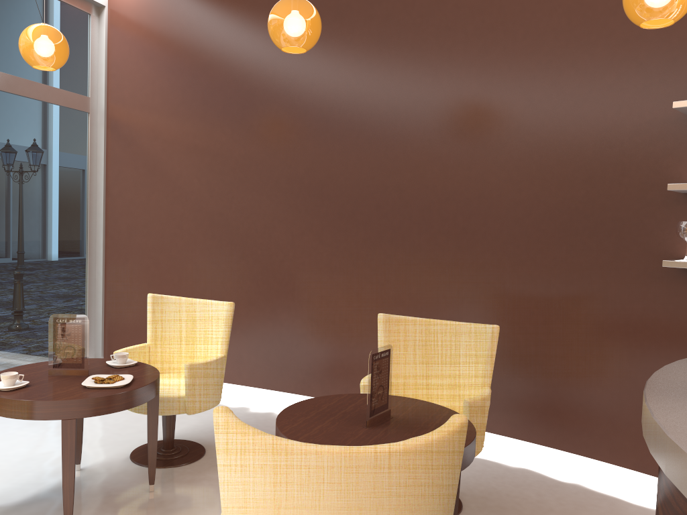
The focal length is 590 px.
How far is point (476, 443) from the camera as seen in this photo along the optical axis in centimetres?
310

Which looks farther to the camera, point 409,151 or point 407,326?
point 409,151

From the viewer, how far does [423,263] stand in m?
4.48

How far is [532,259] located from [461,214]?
0.61m

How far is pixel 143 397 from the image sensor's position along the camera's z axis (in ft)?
10.1

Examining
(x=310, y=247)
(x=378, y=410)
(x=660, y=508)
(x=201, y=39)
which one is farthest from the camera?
(x=201, y=39)

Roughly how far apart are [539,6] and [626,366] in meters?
2.40

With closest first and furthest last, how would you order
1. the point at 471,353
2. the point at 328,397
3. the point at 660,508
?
the point at 660,508 < the point at 328,397 < the point at 471,353

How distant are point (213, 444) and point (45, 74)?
3.43 meters

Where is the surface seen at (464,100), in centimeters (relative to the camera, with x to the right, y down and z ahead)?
(87, -112, 427)

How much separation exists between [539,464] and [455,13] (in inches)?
126

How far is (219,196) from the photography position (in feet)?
17.2

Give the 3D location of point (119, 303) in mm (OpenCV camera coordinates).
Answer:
(-2131, 438, 5667)

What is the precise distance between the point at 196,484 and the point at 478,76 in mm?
3259

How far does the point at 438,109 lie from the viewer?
4375 millimetres

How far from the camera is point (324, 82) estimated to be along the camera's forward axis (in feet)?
15.8

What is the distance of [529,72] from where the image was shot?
401 centimetres

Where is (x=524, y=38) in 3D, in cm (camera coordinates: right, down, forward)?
(123, -148, 402)

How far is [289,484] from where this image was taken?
4.99 feet

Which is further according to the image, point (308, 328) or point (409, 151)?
point (308, 328)

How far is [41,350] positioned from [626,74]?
5.00 m

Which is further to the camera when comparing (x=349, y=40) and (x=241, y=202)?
(x=241, y=202)

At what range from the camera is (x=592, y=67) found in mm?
3768
